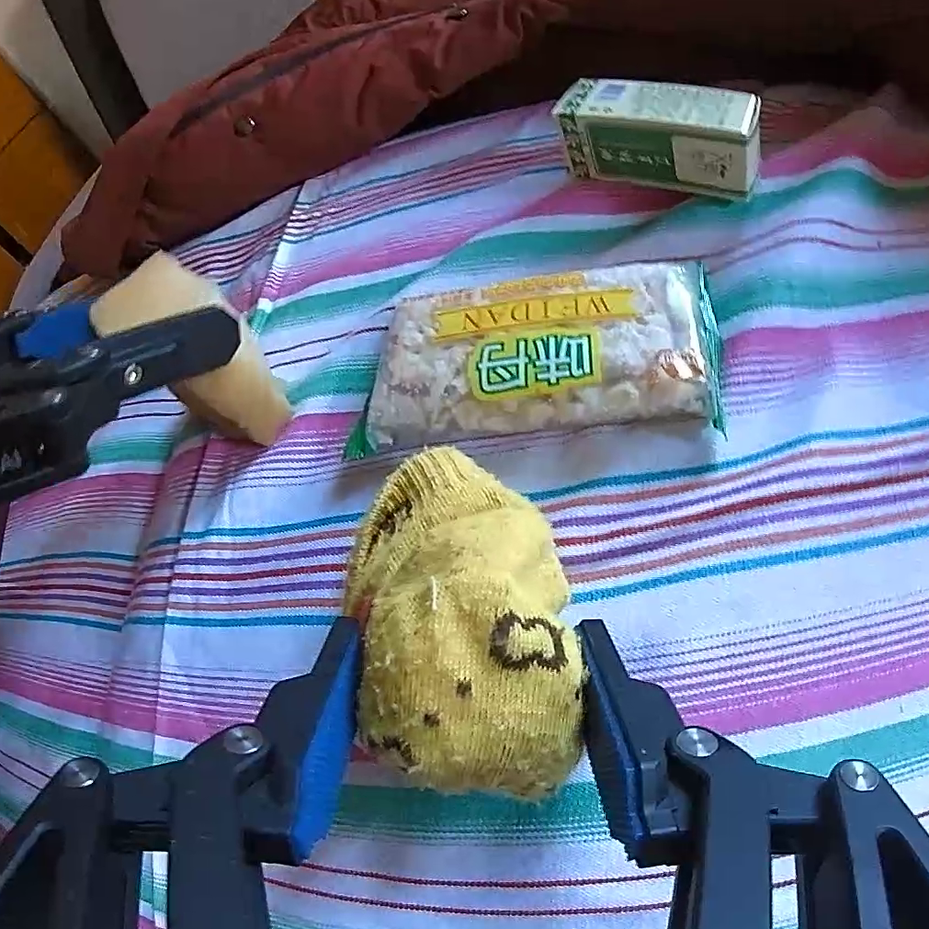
Prompt: Is the yellow knitted sock wider than 5 centimeters in width?
Response: no

Prompt: For the yellow knitted sock, the stationary target, which direction must the pale green-and-cream box @ 645,132 be moved horizontally in the image?
Response: left

Prompt: The yellow knitted sock is staying where it is; to get the pale green-and-cream box @ 645,132 there, must it go farther from the camera or closer to it?
Response: closer

Prompt: To drag the pale green-and-cream box @ 645,132 across to the yellow knitted sock, does it go up or down in the image?
Response: down

